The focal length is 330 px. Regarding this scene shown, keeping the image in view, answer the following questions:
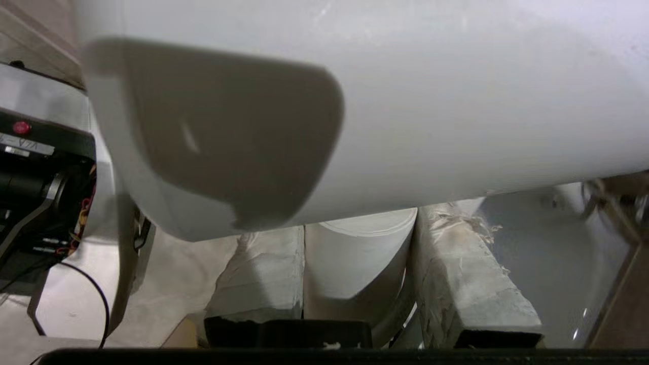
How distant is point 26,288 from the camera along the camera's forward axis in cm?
74.7

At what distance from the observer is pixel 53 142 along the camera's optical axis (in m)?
0.716

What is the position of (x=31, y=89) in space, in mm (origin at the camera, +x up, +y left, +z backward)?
(199, 619, -688)

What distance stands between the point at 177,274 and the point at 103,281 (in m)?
0.311

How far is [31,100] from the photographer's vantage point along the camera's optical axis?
2.257ft

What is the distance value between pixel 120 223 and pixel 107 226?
0.087 feet

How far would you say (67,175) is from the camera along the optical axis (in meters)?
0.761

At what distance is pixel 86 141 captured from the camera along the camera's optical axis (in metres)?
0.740

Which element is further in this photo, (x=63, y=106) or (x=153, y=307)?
(x=153, y=307)

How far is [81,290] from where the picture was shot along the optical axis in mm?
766

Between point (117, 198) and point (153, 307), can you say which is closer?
point (117, 198)

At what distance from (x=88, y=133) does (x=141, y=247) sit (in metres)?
0.325

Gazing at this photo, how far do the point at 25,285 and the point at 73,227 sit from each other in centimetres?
15.7

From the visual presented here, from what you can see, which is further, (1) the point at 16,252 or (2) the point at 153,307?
(2) the point at 153,307

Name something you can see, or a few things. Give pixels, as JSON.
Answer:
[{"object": "white hair dryer", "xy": [406, 101]}]

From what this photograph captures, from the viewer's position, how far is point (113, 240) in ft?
2.587

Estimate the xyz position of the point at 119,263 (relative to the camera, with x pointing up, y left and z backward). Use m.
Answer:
(-0.194, 0.504, -0.801)

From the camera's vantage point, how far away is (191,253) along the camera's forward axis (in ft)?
3.625
